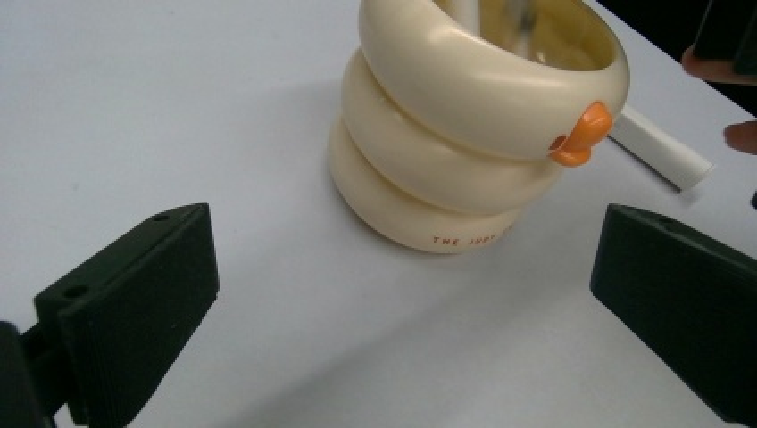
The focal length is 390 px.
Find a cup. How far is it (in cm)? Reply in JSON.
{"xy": [463, 134], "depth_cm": 12.2}
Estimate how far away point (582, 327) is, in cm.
18.4
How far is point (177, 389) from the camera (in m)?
0.125
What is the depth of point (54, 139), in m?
0.166
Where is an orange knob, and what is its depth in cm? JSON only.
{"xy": [584, 134], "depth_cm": 11.8}
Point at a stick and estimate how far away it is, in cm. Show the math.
Pixel: (661, 148)
Opposite edges: (648, 166), (669, 136)
Size in the image = √((669 − 648)² + (166 − 136)²) = 37 px
Real size ≈ 2.4 cm
Distance from the camera = focal length × real size / size in the image = 390 × 2.4 / 37 = 25.3 cm
